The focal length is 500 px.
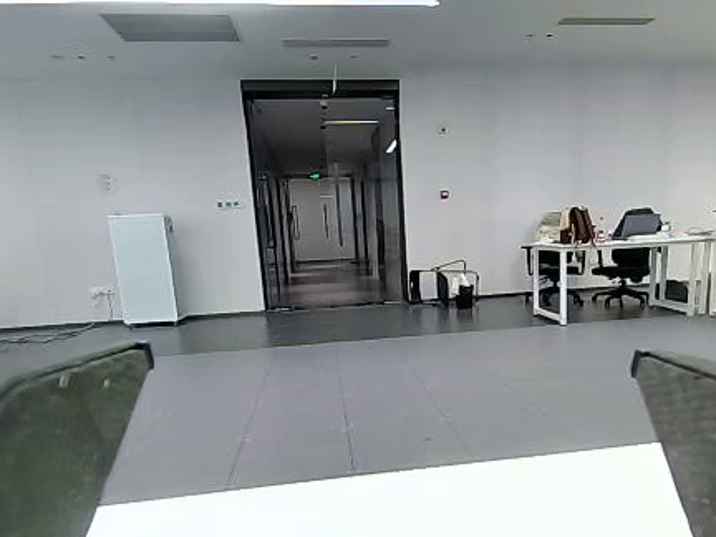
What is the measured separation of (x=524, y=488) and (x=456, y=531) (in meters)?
0.084

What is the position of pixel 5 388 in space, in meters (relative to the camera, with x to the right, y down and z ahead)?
(-0.043, 0.015, 0.064)

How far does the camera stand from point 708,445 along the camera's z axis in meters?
0.068

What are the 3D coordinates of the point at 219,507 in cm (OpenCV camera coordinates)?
(-11.1, 19.3, 39.5)

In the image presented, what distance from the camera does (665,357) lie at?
3.17 inches

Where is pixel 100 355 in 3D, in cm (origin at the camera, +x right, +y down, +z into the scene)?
(-4.1, 1.4, 8.4)

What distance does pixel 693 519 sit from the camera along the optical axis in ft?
0.234

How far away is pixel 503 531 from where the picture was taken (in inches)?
13.08

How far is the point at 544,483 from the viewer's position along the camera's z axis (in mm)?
393

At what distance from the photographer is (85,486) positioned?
0.252 feet

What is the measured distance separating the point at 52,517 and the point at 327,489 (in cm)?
37.7

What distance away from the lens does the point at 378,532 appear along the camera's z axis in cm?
34.2

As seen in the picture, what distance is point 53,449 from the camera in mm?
70

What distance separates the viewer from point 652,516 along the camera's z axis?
0.334 meters
